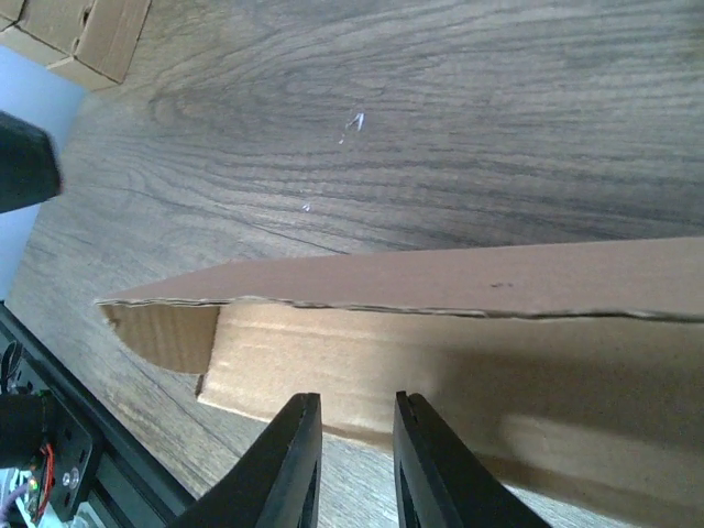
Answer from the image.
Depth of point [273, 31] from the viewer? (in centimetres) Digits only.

34.8

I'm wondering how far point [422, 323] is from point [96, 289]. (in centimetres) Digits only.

41.0

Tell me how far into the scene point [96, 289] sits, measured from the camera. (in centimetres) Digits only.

42.1

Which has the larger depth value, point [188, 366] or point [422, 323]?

point [188, 366]

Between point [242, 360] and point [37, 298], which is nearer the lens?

point [242, 360]

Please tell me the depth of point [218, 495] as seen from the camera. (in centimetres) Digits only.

5.5

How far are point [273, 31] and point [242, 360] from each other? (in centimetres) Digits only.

30.1

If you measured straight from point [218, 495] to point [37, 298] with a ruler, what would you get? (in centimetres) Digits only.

56.8

